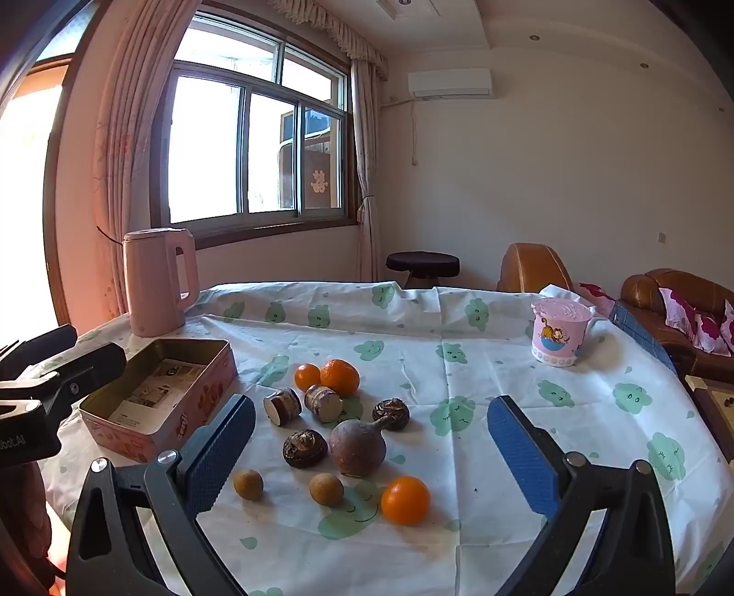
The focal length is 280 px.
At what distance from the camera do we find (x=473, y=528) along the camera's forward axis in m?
0.153

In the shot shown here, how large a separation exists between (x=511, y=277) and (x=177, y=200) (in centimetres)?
184.7

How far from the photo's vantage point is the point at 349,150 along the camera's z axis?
2.200 meters

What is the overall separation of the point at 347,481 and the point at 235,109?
6.185 feet

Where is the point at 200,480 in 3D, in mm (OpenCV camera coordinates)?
(-49, 48, 60)

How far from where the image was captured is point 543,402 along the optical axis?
28.7cm

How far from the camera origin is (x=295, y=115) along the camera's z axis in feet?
5.386

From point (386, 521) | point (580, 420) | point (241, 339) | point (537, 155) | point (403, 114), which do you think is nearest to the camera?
point (386, 521)

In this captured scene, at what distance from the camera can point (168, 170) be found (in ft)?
3.103

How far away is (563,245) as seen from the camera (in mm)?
1973

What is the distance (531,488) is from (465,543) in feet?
0.441

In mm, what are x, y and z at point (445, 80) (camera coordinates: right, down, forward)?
(682, -2132, 1809)

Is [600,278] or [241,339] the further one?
[600,278]

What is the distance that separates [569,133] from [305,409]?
279.2 centimetres

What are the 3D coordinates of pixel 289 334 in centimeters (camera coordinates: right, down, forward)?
(-14.1, 3.3, 47.7)

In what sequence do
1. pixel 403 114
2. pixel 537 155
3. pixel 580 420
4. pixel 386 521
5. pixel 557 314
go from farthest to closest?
pixel 403 114, pixel 537 155, pixel 557 314, pixel 580 420, pixel 386 521

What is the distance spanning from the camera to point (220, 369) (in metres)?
0.313

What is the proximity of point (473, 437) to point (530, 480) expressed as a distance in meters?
0.202

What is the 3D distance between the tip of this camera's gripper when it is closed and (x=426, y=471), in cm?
13.8

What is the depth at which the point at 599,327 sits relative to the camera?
0.363 metres

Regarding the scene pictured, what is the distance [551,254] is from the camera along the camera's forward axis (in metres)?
1.258

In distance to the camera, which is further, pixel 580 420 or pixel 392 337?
pixel 392 337

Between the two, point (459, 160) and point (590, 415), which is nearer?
point (590, 415)

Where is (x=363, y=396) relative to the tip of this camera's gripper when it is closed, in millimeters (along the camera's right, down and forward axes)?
(-9, 59, 192)

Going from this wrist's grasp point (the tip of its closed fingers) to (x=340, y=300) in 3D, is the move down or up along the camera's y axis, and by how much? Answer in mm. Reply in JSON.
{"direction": "up", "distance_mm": 65}

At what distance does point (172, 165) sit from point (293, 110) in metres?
1.091

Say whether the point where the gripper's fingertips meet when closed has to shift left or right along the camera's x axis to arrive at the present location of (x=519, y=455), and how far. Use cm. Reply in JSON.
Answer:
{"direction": "right", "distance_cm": 4.8}
